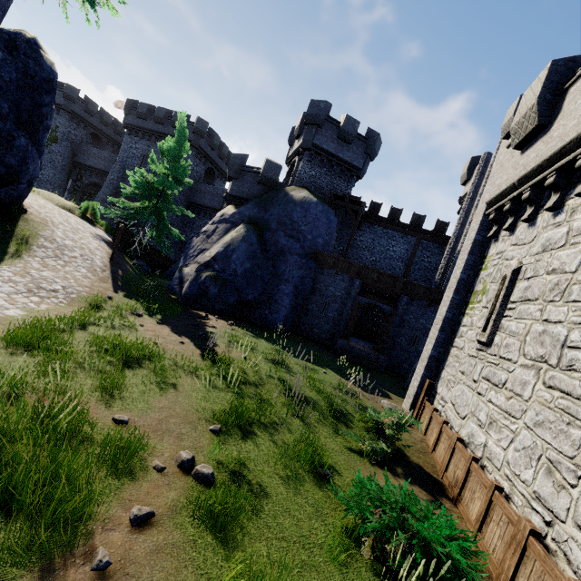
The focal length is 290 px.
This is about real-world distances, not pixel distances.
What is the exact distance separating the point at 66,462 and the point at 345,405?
292 inches

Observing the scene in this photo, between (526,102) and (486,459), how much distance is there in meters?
10.0

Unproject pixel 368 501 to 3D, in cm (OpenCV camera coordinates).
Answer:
(129, 350, 482)

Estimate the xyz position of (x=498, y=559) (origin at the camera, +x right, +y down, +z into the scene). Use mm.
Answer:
(3387, 4376, 4723)

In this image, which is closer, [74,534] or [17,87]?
[74,534]

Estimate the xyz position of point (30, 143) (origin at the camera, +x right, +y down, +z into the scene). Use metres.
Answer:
(-11.13, -6.27, 12.43)

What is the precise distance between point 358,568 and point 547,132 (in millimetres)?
10752

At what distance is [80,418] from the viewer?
4660mm

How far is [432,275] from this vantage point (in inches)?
974

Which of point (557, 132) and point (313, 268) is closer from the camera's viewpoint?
point (557, 132)

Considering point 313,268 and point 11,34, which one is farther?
point 313,268

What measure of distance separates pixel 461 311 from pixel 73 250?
17265mm

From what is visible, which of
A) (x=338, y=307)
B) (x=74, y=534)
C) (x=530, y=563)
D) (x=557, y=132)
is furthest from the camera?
(x=338, y=307)

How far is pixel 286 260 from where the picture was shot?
19.2 m

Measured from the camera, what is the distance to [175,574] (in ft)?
10.2

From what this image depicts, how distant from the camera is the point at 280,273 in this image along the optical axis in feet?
61.9

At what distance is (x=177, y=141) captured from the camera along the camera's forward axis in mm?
20297

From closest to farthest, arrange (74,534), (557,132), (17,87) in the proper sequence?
1. (74,534)
2. (557,132)
3. (17,87)

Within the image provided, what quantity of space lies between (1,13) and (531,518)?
20.4 m

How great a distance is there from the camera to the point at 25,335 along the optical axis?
6363 mm

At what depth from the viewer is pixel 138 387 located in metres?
6.32

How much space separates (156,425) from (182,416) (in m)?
0.63

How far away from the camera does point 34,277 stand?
34.6ft
